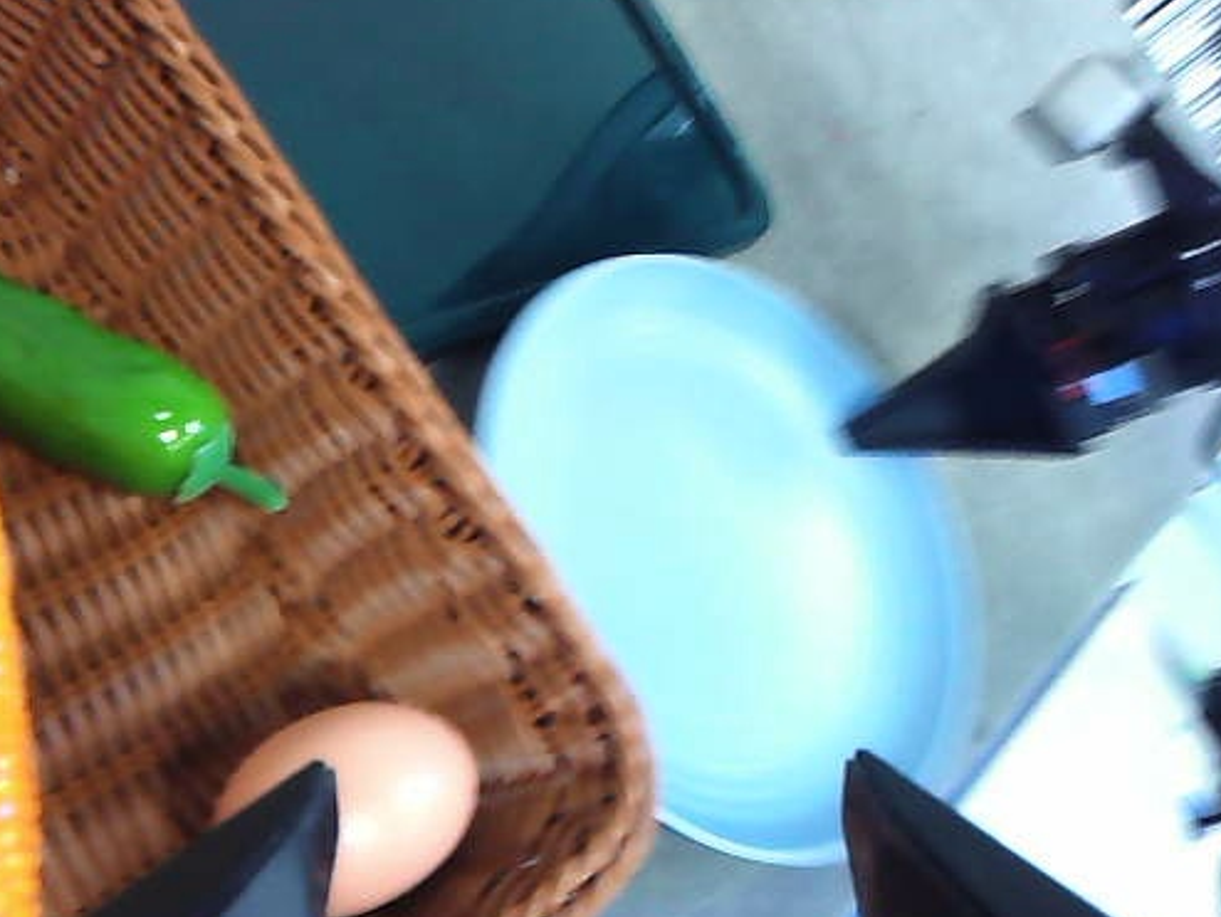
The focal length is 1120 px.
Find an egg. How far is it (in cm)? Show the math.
Location: (381, 792)
Endpoints: (285, 729), (440, 863)
Size in pixels = sqrt((440 - 285)^2 + (863 - 729)^2) = 205 px
True size ≈ 4.4 cm
Depth = focal length * true size / size in pixels = 1120 * 4.4 / 205 = 24.0 cm
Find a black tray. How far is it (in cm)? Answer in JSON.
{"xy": [451, 97], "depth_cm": 39.9}
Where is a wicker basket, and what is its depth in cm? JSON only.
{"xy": [406, 520], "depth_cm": 27.0}
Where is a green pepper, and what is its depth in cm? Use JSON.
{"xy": [30, 367], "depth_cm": 24.2}
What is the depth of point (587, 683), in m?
0.265
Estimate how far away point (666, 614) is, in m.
0.368
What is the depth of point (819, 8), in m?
0.589
